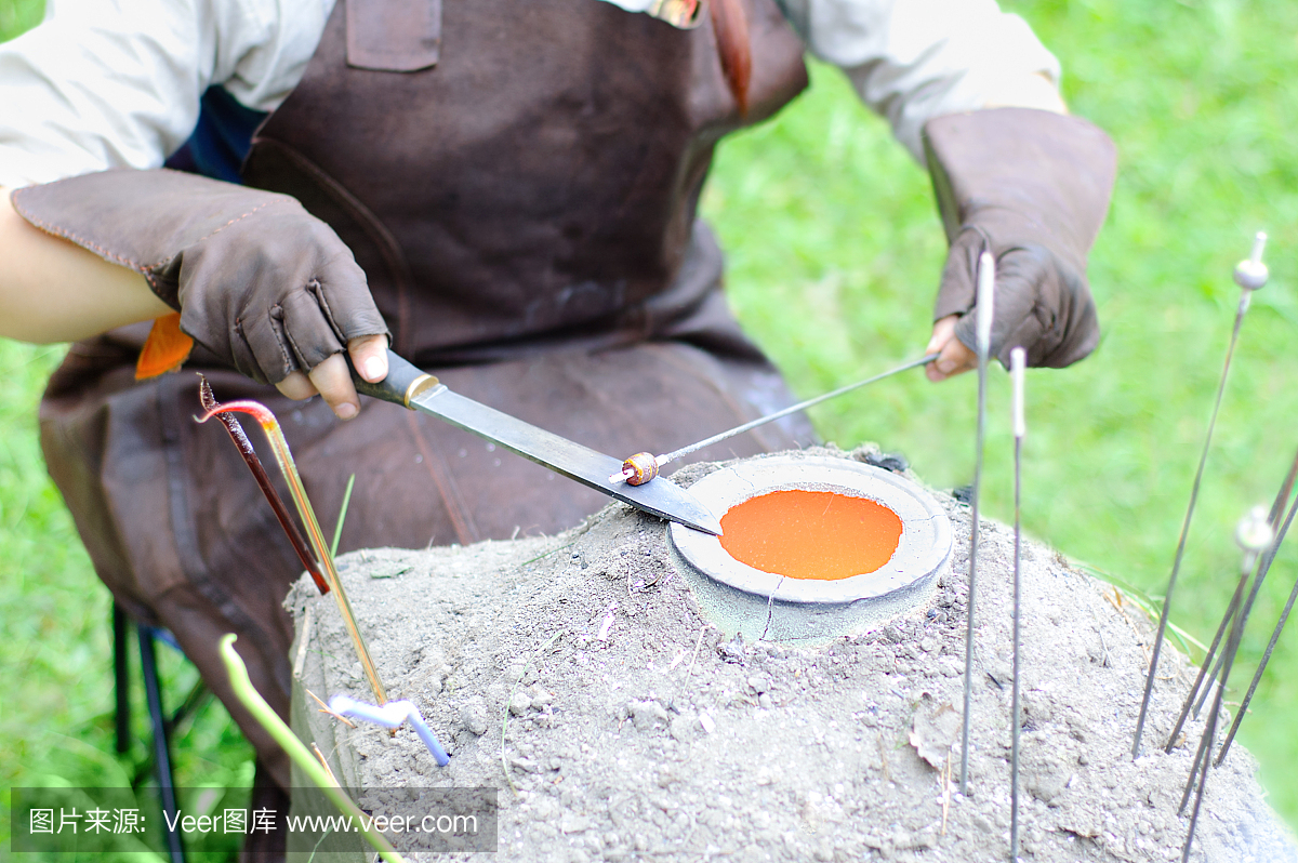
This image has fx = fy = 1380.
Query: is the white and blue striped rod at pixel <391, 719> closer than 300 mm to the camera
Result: No.
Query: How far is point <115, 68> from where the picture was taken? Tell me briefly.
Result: 849 mm or so.
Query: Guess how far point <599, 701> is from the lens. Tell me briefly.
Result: 662 mm.
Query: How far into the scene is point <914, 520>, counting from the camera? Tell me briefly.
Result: About 722 mm from the camera.
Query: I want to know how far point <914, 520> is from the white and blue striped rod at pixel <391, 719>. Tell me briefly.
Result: It's about 293 mm.
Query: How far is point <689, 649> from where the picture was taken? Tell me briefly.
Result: About 671 mm from the camera.
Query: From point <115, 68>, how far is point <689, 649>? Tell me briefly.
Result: Somewhere around 512 mm.
